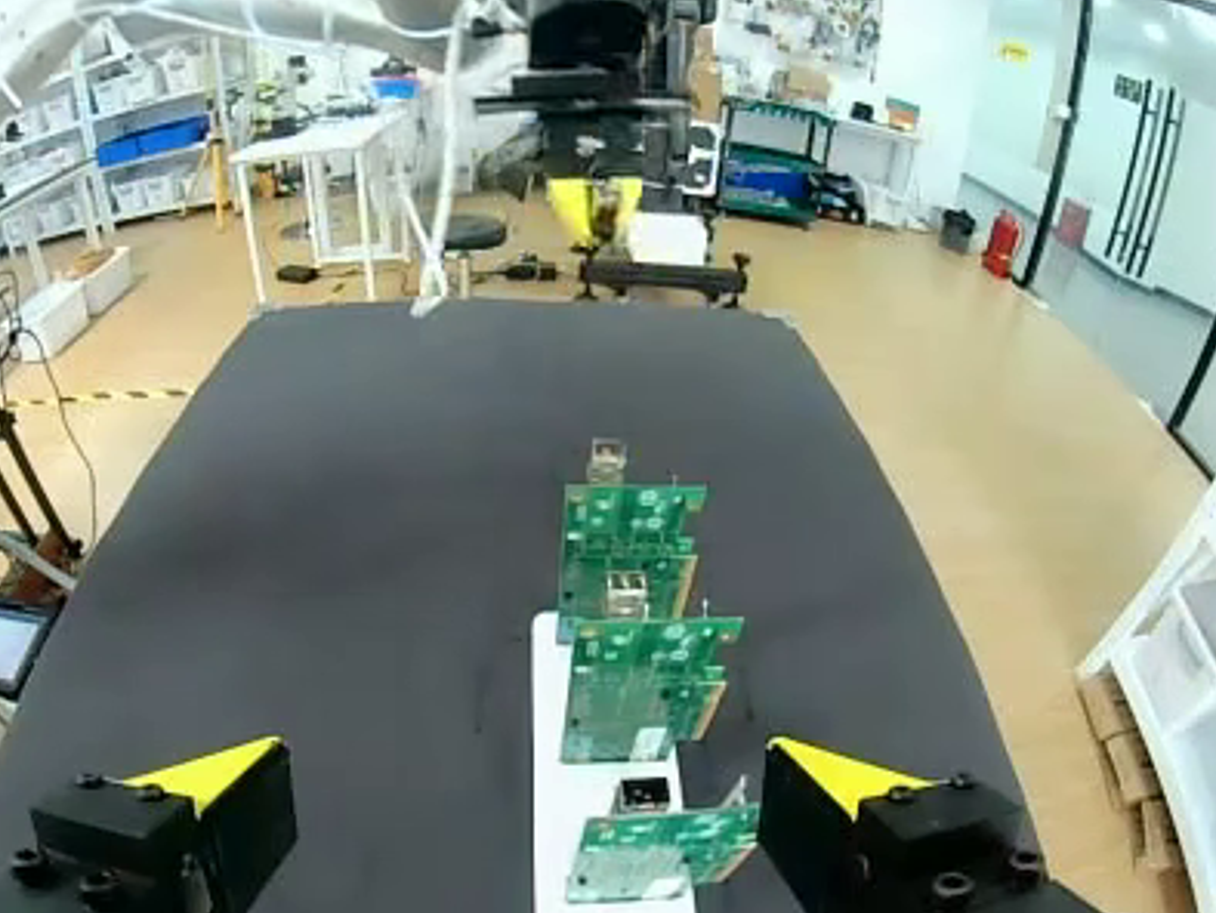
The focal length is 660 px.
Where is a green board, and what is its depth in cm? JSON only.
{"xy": [649, 680], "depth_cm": 26.5}
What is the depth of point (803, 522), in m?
0.50
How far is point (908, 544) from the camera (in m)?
0.48
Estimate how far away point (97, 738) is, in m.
0.33
